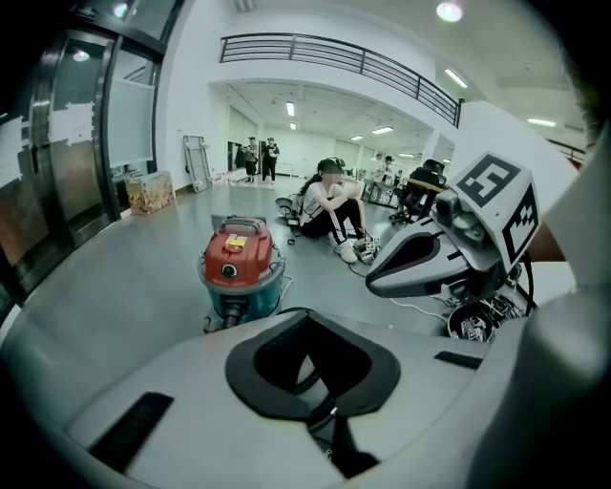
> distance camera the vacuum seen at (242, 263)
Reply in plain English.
Approximately 393 millimetres.
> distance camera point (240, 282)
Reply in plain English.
Approximately 393 millimetres.
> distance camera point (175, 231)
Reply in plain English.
Approximately 1178 millimetres.
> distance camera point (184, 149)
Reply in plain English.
Approximately 1964 millimetres.
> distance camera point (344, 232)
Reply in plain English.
Approximately 1207 millimetres.
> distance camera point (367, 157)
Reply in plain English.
Approximately 6161 millimetres.
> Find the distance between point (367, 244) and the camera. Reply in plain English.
Approximately 1193 millimetres.
